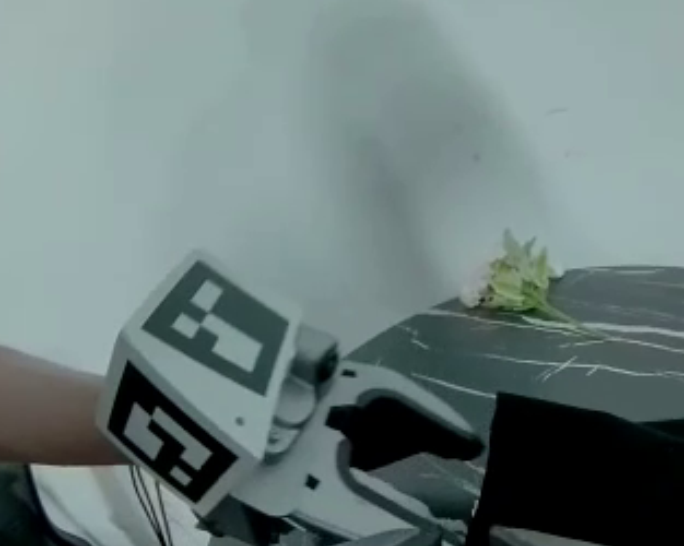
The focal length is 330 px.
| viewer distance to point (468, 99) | 515 mm |
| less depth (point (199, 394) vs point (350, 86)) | point (199, 394) |
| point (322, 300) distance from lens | 616 mm |
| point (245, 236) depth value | 614 mm |
